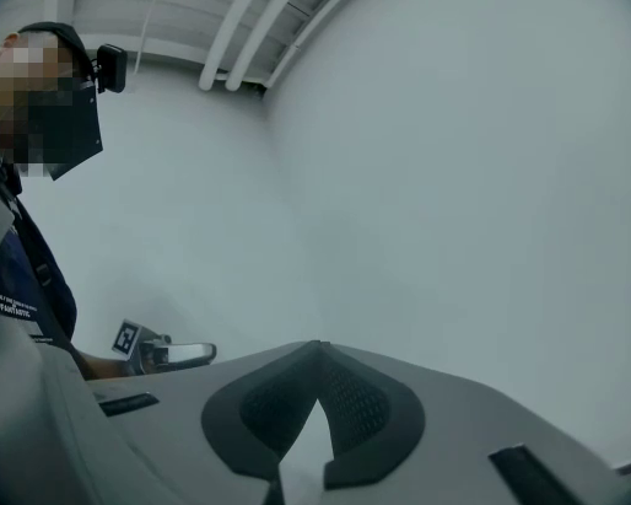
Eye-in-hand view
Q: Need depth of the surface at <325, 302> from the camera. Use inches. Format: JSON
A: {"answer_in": 40.5}
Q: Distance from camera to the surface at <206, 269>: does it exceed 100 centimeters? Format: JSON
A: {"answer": false}
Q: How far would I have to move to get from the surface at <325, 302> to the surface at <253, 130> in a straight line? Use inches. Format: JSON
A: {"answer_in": 53.0}
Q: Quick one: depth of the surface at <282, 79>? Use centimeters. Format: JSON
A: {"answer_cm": 119.7}
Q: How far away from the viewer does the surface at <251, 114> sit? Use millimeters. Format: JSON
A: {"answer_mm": 1276}
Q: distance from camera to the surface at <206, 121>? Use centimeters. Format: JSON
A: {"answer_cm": 98.9}
